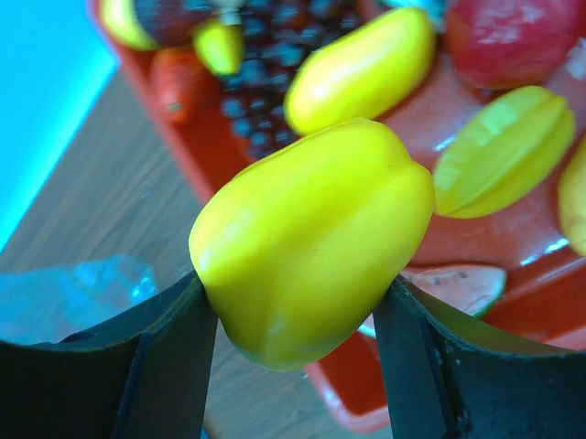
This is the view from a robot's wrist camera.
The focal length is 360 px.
The distance from the camera to point (468,230) is 275 mm.
The z-distance from the camera to point (260,187) is 106 mm.
The picture puts point (318,104) at a depth of 259 mm.
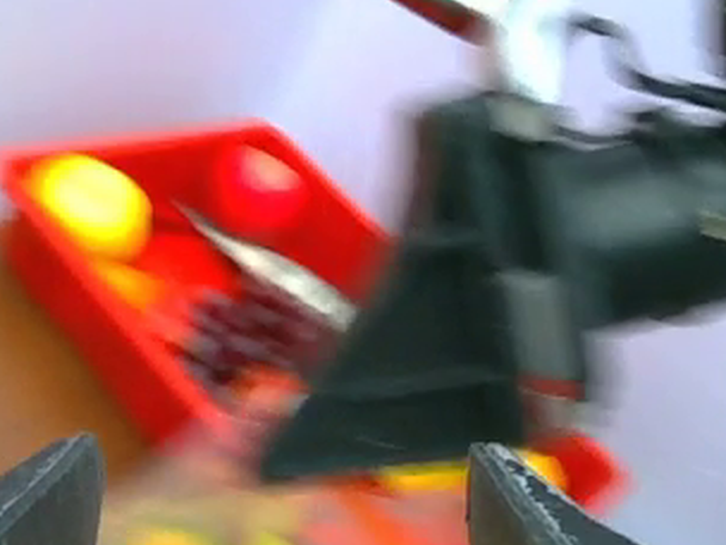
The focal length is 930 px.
The distance from the camera to point (416,371) is 261 mm.
The z-distance from the camera to point (168,259) is 750 mm.
The picture puts point (1,397) at a depth of 575 mm.
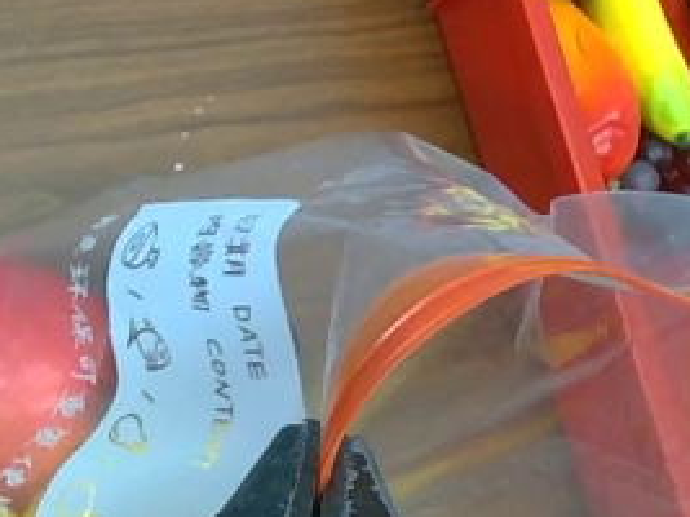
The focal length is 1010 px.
The distance from the camera to point (171,115) is 402 mm.
The z-distance from the camera to point (187,81) is 409 mm.
The picture puts point (37,146) at a depth of 372 mm.
